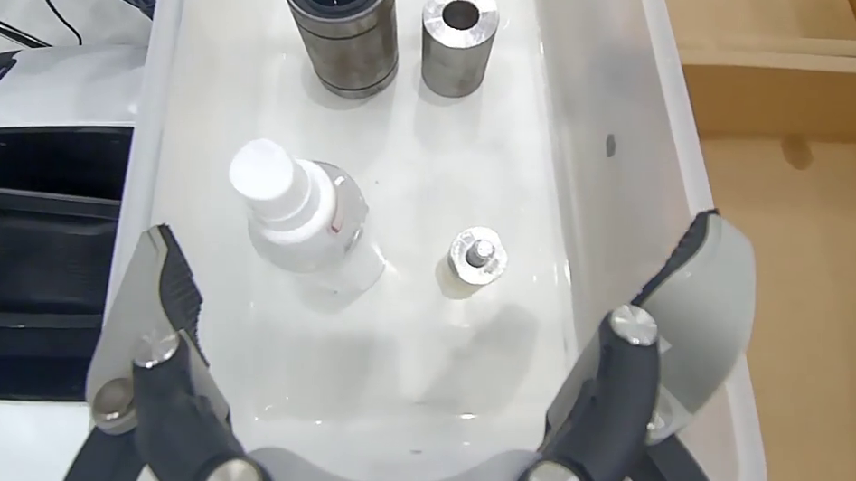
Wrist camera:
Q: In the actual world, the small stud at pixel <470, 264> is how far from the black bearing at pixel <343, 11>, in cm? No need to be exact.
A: 13 centimetres.
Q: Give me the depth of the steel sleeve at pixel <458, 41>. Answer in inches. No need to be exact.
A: 8 inches.
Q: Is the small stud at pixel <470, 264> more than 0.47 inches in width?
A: Yes.
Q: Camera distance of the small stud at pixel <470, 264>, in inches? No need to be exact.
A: 7 inches.
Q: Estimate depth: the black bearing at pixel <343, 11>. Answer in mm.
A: 193 millimetres.
